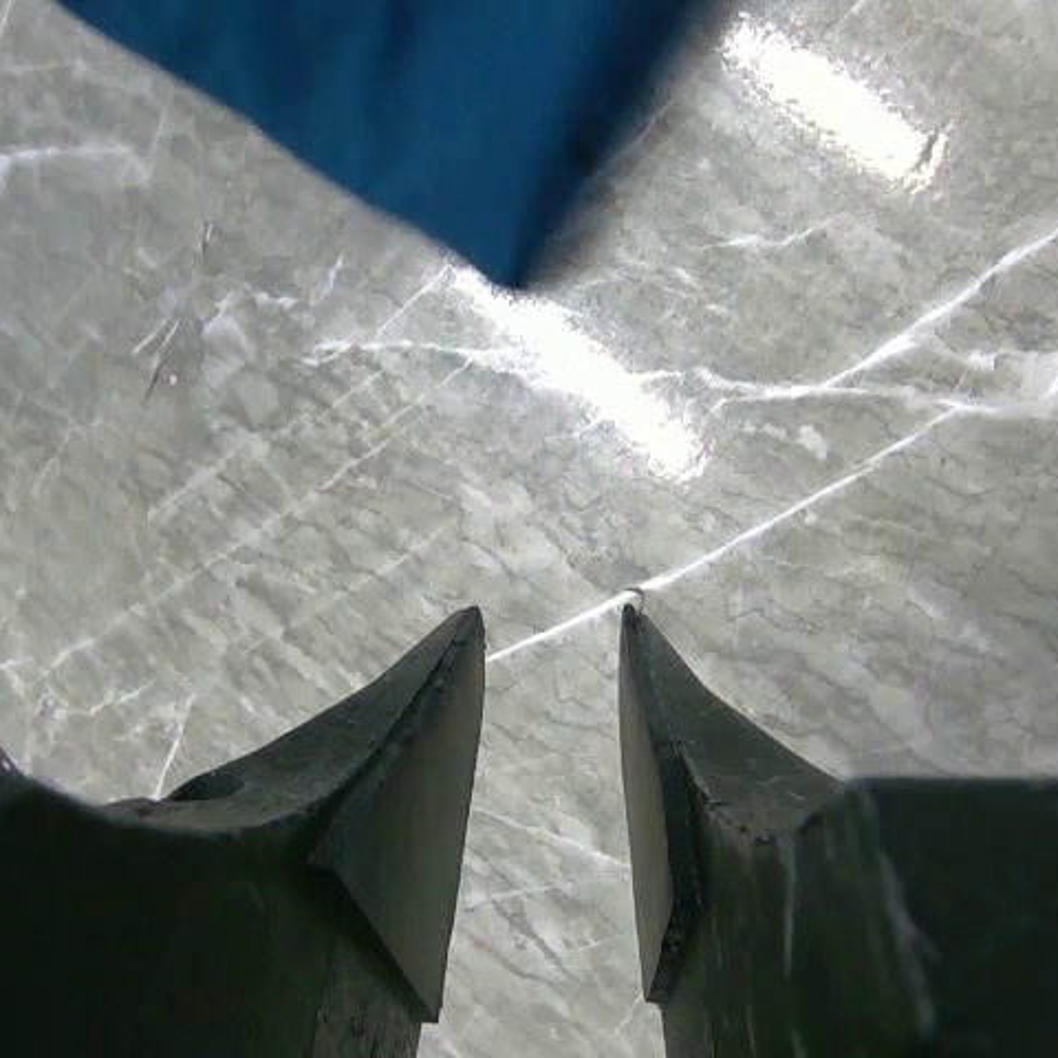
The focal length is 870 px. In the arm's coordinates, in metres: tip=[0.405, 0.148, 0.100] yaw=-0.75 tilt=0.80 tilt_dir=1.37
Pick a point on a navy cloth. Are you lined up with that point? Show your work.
Navy cloth: at (466, 115)
Going straight down, the gripper lands at: (721, 532)
Error right in the picture ≈ -0.066 m
Error up in the picture ≈ 0.105 m
Picture right, in the arm's axes = (cos(yaw), sin(yaw)) = (cos(-0.75), sin(-0.75)) = (0.732, -0.682)
Picture up, in the arm's axes = (-sin(yaw), cos(yaw)) = (0.682, 0.732)
Move = error right · picture right + error up · picture up = -0.066 · (0.732, -0.682) + 0.105 · (0.682, 0.732) = (0.023, 0.122) m
Target = tip + move = (0.405, 0.148) + (0.023, 0.122) = (0.428, 0.270) m
Distance to move = √(0.023² + 0.122²) = 0.124 m
Lined up (within 0.02 m)? 0.124 ≥ 0.02, so no
